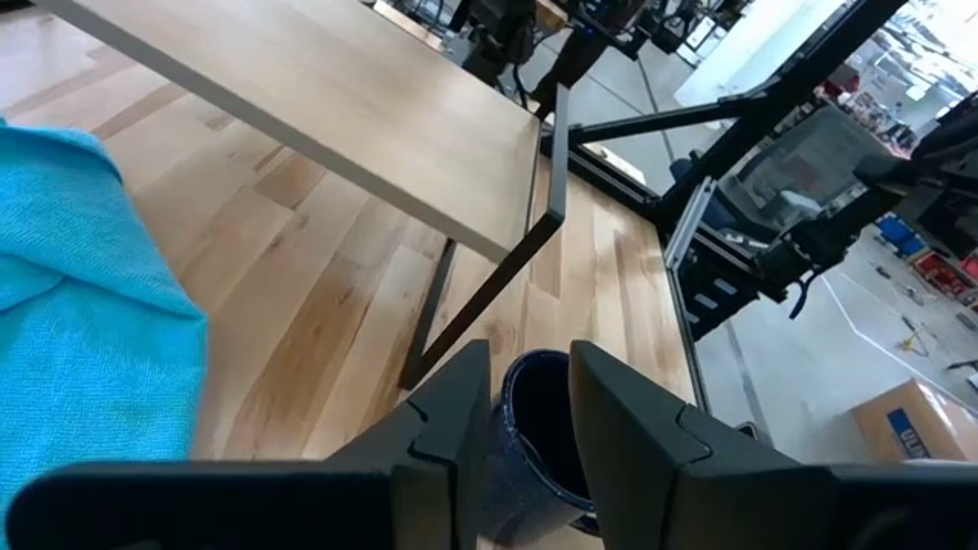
* **fingers to the black mug forward along the tool axis:** 111 millimetres
* **the cloth at pixel x=103, y=326 distance from fingertips:** 271 millimetres
* **TCP vertical move in camera frame for the black mug:** down
* **sideways move to the black mug:** right: 14 millimetres
